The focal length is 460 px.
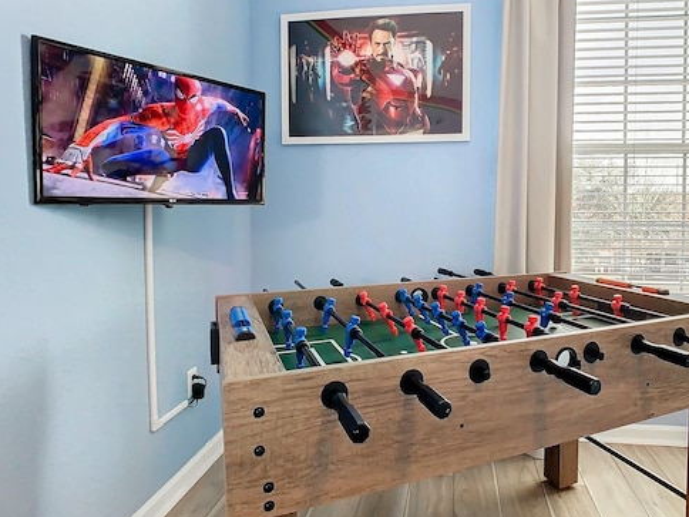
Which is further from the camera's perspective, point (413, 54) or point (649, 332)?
point (413, 54)

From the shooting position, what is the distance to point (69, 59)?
4.18 feet

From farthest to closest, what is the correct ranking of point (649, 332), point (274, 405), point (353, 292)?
point (353, 292) > point (649, 332) > point (274, 405)

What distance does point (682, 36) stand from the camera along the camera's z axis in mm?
2028

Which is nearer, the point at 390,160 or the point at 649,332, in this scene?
the point at 649,332

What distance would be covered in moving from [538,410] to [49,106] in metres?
1.43

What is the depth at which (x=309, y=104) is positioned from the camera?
2.32 meters

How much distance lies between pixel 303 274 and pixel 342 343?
3.71 feet

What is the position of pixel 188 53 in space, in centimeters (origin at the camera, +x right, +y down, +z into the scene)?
(-63, -84, 190)

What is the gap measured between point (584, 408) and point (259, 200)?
4.73 feet

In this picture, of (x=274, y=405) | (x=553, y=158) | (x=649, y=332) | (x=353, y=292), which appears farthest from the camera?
(x=553, y=158)

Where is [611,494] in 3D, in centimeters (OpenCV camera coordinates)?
(106, 93, 181)

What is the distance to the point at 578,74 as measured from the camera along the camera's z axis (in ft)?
7.08

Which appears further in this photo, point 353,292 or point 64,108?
point 353,292

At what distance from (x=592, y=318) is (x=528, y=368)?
0.56 meters

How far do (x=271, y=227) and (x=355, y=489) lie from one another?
5.59 ft

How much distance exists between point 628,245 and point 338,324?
1.59 m

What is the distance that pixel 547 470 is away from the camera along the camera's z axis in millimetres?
1925

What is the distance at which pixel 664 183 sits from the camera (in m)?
2.13

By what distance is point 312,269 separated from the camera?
96.7 inches

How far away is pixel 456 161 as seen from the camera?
2226 millimetres

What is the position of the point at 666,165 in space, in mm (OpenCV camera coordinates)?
(1583, -453, 2121)

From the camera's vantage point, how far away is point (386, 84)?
2.23 meters
